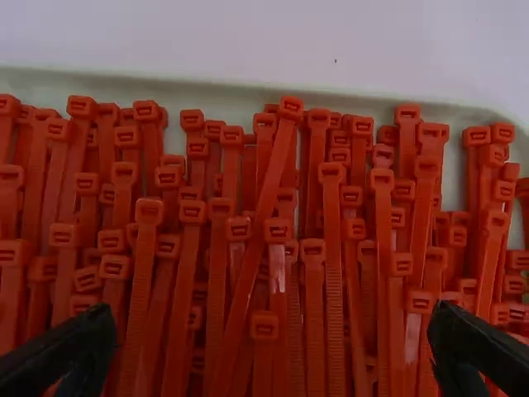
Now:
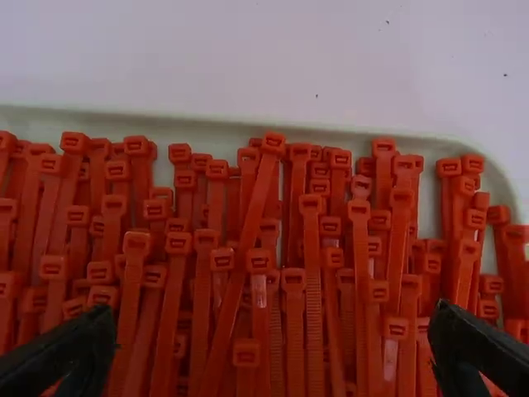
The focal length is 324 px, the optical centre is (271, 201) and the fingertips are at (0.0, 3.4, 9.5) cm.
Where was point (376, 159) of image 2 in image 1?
[399, 127]
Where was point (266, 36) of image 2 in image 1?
out of view
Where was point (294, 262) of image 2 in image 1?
[313, 234]
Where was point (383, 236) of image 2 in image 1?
[406, 208]
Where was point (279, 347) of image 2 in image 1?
[297, 321]
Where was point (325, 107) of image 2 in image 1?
[344, 73]
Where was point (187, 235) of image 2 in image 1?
[201, 203]
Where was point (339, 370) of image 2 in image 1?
[359, 344]
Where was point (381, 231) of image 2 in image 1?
[405, 202]
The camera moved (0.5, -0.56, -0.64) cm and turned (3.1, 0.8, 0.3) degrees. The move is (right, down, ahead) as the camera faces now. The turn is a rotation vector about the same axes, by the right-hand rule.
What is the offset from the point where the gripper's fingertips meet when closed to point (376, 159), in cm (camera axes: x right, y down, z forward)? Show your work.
Same point in image 1: (399, 127)
Lens distortion: small
Without the rotation = (399, 127) rotated by (-3.1, -0.8, -0.3) degrees = (392, 145)
Disparity in x = 392 - 376 = 16 px
Pixels from centre = 392 - 271 = 121 px
Depth = (focal length * move right - pixels from centre * move ahead) / disparity = (324 * 0.5 - 121 * (-0.64)) / 16 = (162 - (-77.44)) / 16 = 239.44 / 16 = 15.0 cm
Right of the camera = (x - centre x) * depth / focal length = (376 - 271) * 15.0 / 324 = 4.9 cm
Down from the camera = (y - centre y) * depth / focal length = (159 - 201) * 15.0 / 324 = -1.9 cm
From the fingertips = (right, down, depth) - fingertips = (4.9, -1.9, 15.0) - (0.0, 3.4, 9.5) = (4.9, -5.3, 5.5) cm
Between the fingers? no
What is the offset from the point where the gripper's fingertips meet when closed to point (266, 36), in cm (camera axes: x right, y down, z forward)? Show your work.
Same point in image 1: out of view, so can't triangulate
Depth by eye: about 16.7 cm
Right of the camera = (x - centre x) * depth / focal length = (266 - 271) * 16.7 / 324 = -0.3 cm
Down from the camera = (y - centre y) * depth / focal length = (36 - 201) * 16.7 / 324 = -8.5 cm
From the fingertips = (right, down, depth) - fingertips = (-0.3, -8.5, 16.7) - (0.0, 3.4, 9.5) = (-0.3, -11.9, 7.2) cm
Between the fingers? no
